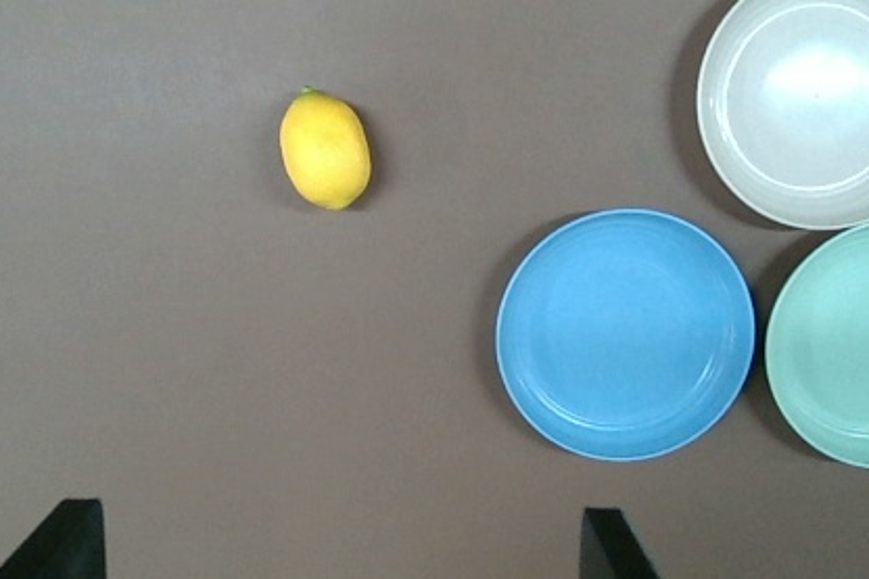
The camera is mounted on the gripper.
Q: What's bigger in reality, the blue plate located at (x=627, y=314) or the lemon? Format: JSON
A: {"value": "blue plate"}
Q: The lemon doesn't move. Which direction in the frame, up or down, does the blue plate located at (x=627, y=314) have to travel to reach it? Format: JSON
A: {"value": "up"}
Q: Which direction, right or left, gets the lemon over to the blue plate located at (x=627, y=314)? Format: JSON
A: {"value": "right"}
